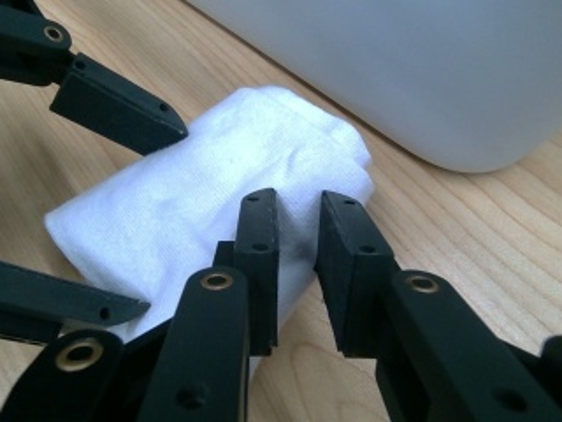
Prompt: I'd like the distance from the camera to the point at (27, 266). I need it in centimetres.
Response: The depth is 13.8 cm.

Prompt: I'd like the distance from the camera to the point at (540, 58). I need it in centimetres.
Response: The depth is 9.9 cm.

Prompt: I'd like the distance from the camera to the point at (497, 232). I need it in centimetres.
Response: The depth is 14.1 cm.

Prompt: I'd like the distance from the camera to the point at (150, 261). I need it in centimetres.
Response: The depth is 10.9 cm.

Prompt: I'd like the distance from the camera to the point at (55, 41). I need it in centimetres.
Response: The depth is 9.7 cm.

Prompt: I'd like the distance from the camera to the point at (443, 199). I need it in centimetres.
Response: The depth is 14.8 cm.

